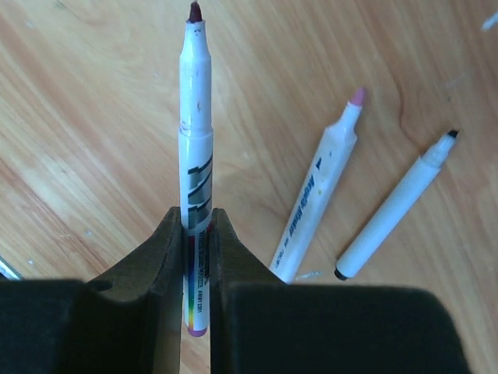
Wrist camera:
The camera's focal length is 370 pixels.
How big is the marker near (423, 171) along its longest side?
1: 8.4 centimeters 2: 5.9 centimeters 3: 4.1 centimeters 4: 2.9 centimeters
1
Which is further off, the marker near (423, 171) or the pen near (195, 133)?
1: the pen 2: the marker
2
